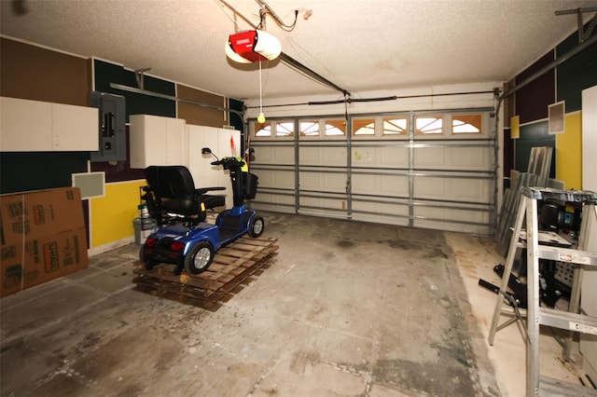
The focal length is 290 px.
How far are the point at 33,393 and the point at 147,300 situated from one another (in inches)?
47.4

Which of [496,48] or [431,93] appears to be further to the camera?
[431,93]

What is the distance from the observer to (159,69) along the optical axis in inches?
195

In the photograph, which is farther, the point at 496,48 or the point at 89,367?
the point at 496,48

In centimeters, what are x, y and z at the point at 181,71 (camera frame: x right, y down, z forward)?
(-205, -223, 508)

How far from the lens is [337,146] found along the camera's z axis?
23.0 ft

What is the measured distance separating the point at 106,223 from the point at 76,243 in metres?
0.73

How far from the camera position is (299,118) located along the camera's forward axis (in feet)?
24.1

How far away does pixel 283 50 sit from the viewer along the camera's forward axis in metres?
3.96

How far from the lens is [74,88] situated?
13.5 ft

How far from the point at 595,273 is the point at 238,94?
7.00m

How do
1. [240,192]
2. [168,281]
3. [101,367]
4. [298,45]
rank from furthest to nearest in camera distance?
[240,192] > [298,45] > [168,281] > [101,367]

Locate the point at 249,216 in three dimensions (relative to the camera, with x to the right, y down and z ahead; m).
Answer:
(-0.78, 0.29, 4.64)

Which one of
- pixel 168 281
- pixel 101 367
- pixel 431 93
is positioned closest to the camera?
pixel 101 367

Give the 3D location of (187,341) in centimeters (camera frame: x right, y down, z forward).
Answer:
(-93, 120, 243)

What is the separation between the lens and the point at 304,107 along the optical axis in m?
7.27

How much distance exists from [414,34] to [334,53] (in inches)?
43.7

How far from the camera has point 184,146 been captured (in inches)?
219

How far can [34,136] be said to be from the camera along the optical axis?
3.47 meters

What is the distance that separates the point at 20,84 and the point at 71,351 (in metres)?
3.36

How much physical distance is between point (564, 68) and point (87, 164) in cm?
644

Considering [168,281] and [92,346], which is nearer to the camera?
[92,346]

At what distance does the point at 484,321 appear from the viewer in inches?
107
